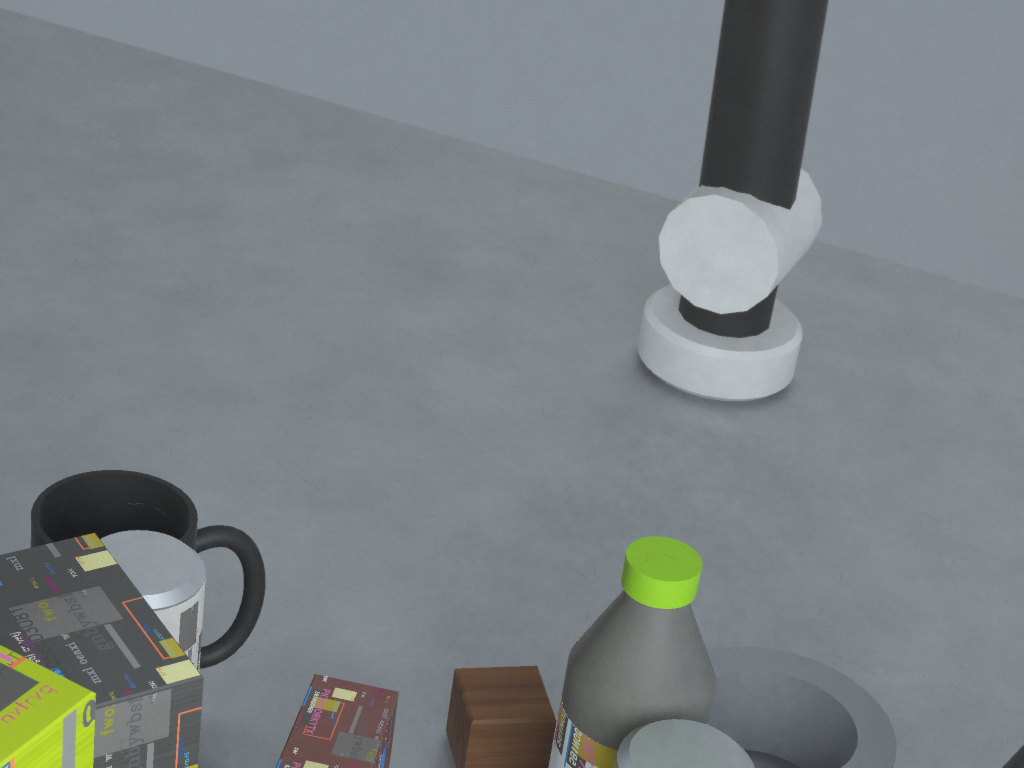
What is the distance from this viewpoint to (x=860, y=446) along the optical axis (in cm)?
128.9

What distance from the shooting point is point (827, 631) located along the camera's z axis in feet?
3.686

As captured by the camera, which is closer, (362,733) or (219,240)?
(362,733)

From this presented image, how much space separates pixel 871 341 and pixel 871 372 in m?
0.042

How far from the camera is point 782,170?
1261 mm

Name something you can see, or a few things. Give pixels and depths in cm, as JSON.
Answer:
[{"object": "bottle", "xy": [636, 659], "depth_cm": 84.0}]

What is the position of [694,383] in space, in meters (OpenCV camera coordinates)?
(0.111, 0.000, 1.309)

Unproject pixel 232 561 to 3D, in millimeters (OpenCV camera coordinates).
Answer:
(-144, 91, 1111)

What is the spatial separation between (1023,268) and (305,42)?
1.297 m

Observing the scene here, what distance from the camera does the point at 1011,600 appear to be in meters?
1.170

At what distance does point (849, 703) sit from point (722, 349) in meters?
0.348

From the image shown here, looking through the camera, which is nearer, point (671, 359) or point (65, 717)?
point (65, 717)

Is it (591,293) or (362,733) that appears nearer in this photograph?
(362,733)

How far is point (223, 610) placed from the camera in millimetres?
1074

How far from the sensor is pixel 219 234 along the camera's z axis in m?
1.420

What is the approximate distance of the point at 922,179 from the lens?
3.599 metres

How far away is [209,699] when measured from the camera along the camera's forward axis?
1.014m

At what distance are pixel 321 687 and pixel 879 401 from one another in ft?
1.660
